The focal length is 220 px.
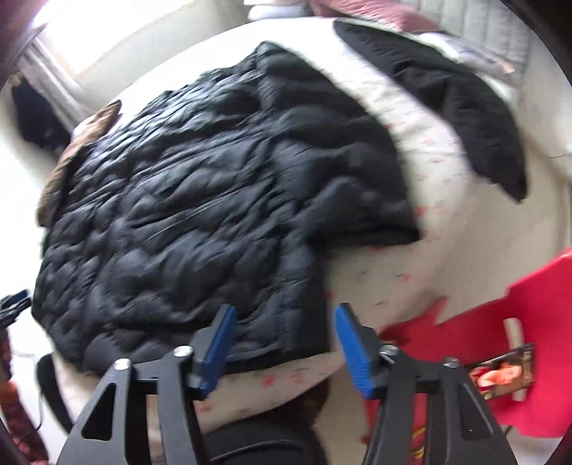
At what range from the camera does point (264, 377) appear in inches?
6.51

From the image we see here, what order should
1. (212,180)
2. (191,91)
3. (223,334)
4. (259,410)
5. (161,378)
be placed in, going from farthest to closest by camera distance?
(191,91), (212,180), (259,410), (223,334), (161,378)

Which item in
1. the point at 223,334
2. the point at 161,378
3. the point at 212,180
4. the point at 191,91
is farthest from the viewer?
the point at 191,91

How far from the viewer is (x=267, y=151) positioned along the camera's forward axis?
21.8 cm

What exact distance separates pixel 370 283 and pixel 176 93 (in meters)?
0.503

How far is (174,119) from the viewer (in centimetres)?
27.3

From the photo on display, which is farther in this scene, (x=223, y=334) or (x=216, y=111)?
(x=216, y=111)

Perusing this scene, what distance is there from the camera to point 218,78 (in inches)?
13.55

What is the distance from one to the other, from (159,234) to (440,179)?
13.43 inches

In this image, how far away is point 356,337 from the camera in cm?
8.7

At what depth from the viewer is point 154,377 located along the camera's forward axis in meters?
0.063

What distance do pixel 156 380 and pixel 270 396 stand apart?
12.9cm

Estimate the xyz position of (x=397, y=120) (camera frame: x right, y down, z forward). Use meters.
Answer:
(0.182, -0.211, 0.282)

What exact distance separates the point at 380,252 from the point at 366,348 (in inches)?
5.33

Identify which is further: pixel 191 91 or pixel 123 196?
pixel 191 91

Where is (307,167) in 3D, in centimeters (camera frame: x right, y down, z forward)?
(1.9, -7.3, 18.8)

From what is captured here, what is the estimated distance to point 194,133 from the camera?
0.255m

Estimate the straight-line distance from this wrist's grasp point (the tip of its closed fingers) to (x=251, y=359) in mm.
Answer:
64

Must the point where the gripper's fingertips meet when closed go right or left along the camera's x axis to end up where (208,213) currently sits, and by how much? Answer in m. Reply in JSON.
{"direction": "left", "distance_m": 0.074}

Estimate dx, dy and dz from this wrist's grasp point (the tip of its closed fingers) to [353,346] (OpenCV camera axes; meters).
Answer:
(0.028, 0.006, -0.041)

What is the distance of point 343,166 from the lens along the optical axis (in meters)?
0.194

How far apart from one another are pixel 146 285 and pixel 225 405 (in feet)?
0.447

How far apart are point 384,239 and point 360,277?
42 millimetres

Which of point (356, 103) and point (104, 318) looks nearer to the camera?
point (104, 318)

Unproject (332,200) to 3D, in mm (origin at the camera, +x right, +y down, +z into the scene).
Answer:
(39, -41, 178)

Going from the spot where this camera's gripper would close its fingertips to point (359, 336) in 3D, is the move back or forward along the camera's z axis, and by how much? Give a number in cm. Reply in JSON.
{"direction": "back", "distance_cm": 4.2}

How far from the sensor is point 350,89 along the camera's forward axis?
331mm
